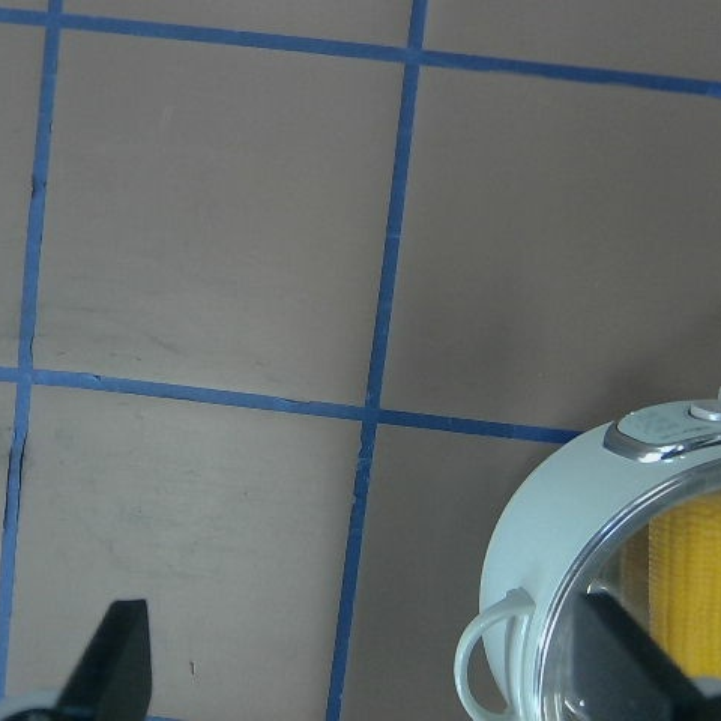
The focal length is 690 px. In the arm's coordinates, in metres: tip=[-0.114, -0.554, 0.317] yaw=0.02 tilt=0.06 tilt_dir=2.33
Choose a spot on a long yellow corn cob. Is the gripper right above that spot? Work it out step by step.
Long yellow corn cob: pixel (699, 539)
Where the gripper would land: (338, 418)
Error right in the picture ~ 0.196 m
Error up in the picture ~ -0.054 m
Picture right, in the arm's axes = (cos(yaw), sin(yaw)) = (cos(0.02), sin(0.02)) = (1.000, 0.020)
Picture up, in the arm's axes = (-sin(yaw), cos(yaw)) = (-0.020, 1.000)
Move = error right * picture right + error up * picture up = 0.196 * (1.000, 0.020) + (-0.054) * (-0.020, 1.000) = (0.197, -0.050) m
Goal = tip + move = (-0.114, -0.554) + (0.197, -0.050) = (0.083, -0.604) m
Distance to move = sqrt(0.197**2 + (-0.050)**2) = 0.203 m
Lined up (within 0.02 m)? 0.203 >= 0.02, so no
